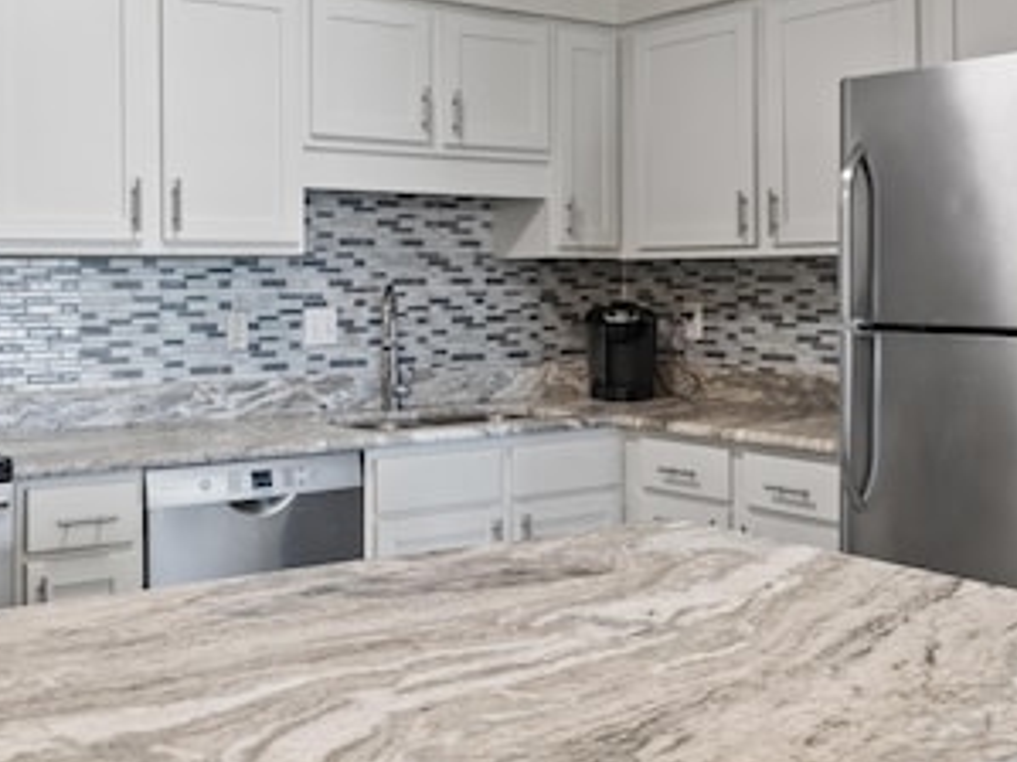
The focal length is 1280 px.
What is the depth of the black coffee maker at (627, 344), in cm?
407.8
